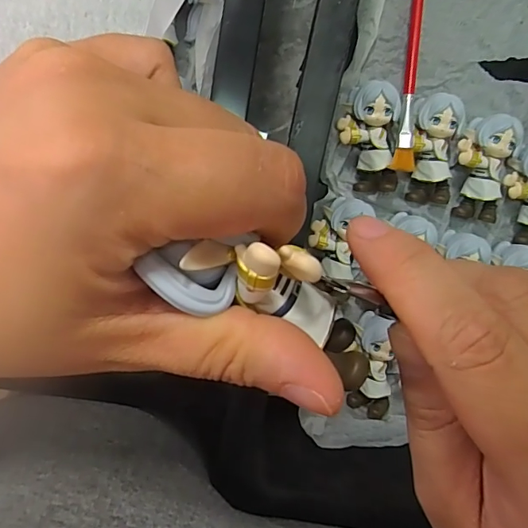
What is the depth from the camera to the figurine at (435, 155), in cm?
26.9
